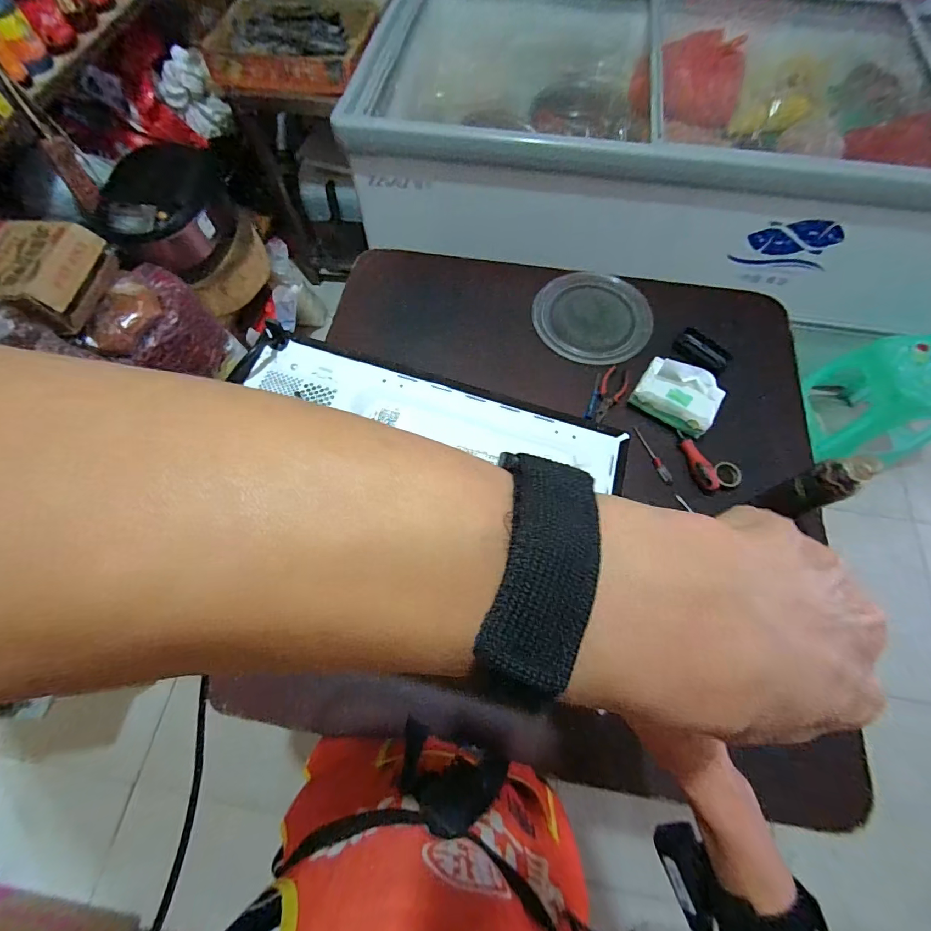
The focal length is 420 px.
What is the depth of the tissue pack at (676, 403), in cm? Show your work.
Opposite edges: (642, 375), (716, 415)
Physical size across the view ≈ 15.5 cm
Size in the image = √((716 - 642)² + (415 - 375)²) = 84 px
Depth = focal length · physical size / size in the image = 420 · 15.5 / 84 = 77.5 cm
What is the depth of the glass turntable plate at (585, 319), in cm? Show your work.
Opposite edges: (531, 319), (654, 319)
Physical size across the view ≈ 25.5 cm
Size in the image = 654 - 531 = 123 px
Depth = focal length · physical size / size in the image = 420 · 25.5 / 123 = 87.1 cm
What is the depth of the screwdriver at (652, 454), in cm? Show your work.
Opposite edges: (634, 427), (671, 486)
Physical size across the view ≈ 12.6 cm
Size in the image = √((671 - 634)² + (486 - 427)²) = 70 px
Depth = focal length · physical size / size in the image = 420 · 12.6 / 70 = 75.6 cm
